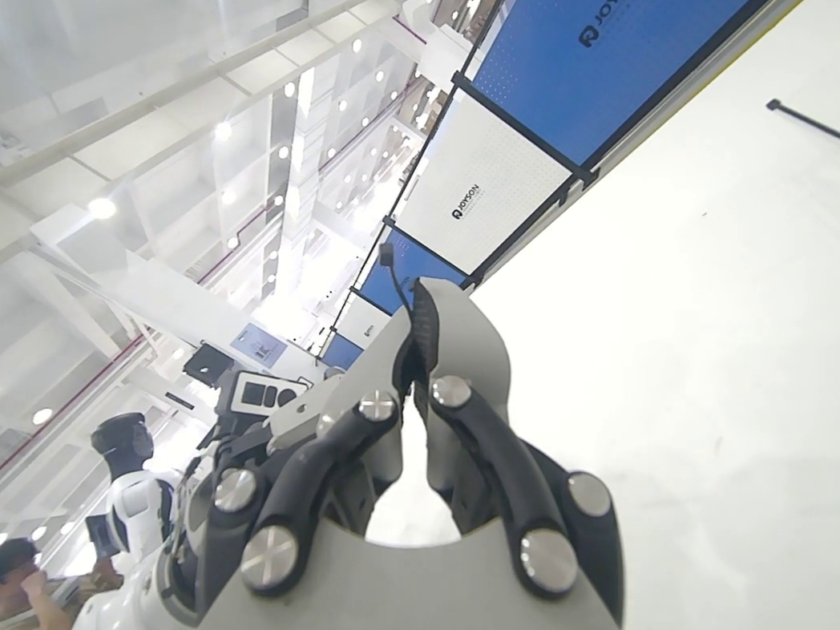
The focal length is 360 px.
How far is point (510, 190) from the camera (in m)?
2.592
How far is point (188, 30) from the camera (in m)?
5.961
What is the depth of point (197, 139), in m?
5.868
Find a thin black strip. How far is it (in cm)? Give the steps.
Location: (461, 82)
Edges: (454, 77), (586, 176)
Apparent span = √((586 − 454)² + (176 − 77)²) = 165 px
Actual span ≈ 104.0 cm
Distance = focal length × actual span ÷ apparent span = 360 × 104.0 ÷ 165 = 226.9 cm
